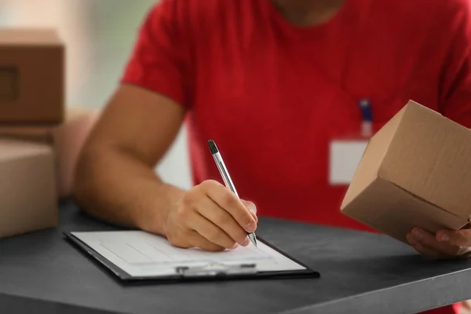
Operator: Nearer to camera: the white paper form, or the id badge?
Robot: The white paper form is closest.
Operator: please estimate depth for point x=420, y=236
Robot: It's 4.9 feet away.
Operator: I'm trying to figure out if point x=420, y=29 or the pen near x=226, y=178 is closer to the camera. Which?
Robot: The pen near x=226, y=178 is nearer.
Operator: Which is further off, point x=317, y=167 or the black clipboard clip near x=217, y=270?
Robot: Point x=317, y=167 is the farther one.
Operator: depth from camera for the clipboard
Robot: The clipboard sits about 4.5 feet away.
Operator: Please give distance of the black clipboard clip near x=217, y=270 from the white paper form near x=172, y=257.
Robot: Best guess: 0.3 feet.
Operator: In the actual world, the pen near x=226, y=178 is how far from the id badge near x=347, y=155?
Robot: Somewhere around 1.4 feet.
